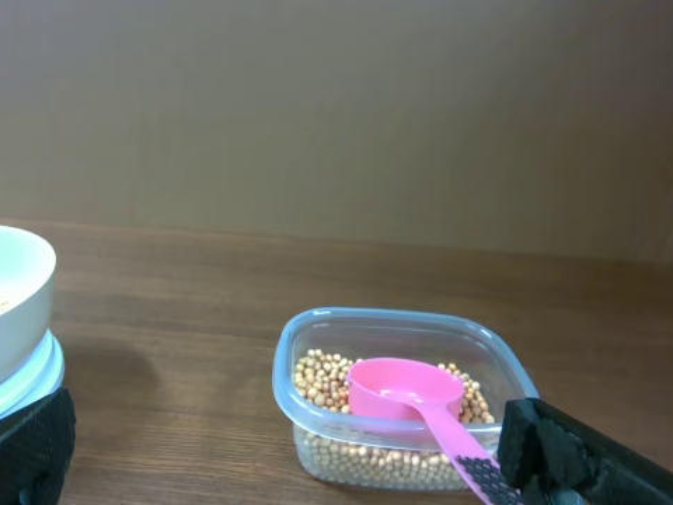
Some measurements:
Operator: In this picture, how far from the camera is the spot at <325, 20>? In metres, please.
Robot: The distance from the camera to the spot at <325, 20> is 0.521 m.
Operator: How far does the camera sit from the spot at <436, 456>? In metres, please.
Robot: The distance between the lens and the spot at <436, 456> is 0.265 m.
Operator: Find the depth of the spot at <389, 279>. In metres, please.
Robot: The z-distance from the camera to the spot at <389, 279> is 0.552 m.
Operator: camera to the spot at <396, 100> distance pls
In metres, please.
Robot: Looking through the camera, the spot at <396, 100> is about 0.565 m away.
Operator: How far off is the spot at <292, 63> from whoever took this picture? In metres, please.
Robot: In this image, the depth of the spot at <292, 63> is roughly 0.538 m.
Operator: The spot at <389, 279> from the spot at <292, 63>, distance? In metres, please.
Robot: From the spot at <389, 279> to the spot at <292, 63> it is 0.282 m.
